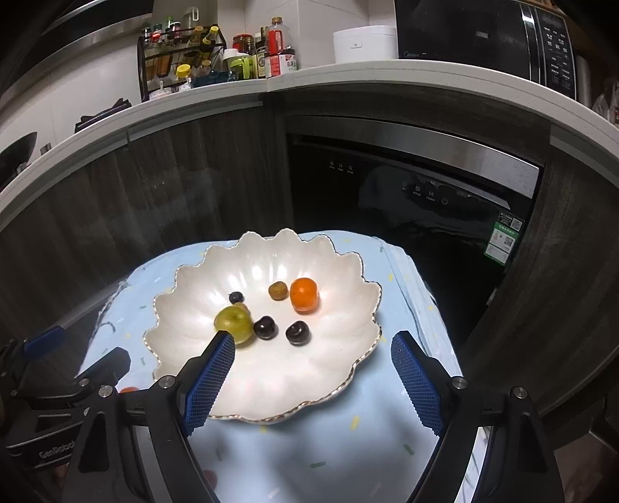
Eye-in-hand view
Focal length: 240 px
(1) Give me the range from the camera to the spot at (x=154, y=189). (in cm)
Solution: approximately 45.8 centimetres
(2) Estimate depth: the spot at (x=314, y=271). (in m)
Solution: approximately 0.344 metres
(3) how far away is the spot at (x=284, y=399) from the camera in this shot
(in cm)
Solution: approximately 21.8 centimetres
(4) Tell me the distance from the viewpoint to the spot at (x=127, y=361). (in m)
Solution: approximately 0.119 metres
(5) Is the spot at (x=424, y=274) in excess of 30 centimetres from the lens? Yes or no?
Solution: yes
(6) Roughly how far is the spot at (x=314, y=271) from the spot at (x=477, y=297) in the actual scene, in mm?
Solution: approximately 315 millimetres
